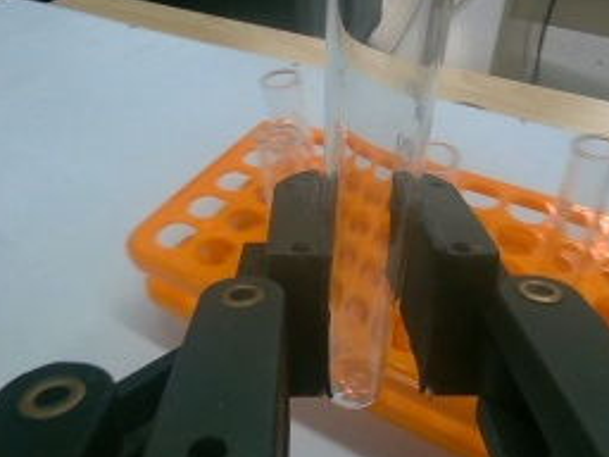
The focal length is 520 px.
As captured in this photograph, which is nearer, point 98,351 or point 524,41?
point 98,351

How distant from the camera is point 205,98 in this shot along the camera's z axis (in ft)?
1.389

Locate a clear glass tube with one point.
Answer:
(379, 151)

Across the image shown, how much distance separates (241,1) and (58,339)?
1.401m

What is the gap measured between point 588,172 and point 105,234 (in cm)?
25.6

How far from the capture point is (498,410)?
0.074m

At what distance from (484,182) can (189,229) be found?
0.145 metres

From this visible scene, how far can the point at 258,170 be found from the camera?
0.877ft

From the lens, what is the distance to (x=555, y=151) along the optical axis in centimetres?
35.4

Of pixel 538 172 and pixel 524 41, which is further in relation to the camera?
pixel 524 41

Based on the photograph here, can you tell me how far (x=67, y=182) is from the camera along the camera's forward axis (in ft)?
1.139

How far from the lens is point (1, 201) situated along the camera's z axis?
1.100 ft

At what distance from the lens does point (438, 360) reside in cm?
8.1

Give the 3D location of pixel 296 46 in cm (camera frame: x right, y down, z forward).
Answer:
(-0.8, -18.9, 53.6)

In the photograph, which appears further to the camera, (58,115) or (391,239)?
(58,115)

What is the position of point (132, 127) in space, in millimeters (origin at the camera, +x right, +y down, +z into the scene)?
(-130, -77, 394)

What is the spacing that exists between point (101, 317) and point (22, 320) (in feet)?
0.129

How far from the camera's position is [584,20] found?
132.5 cm
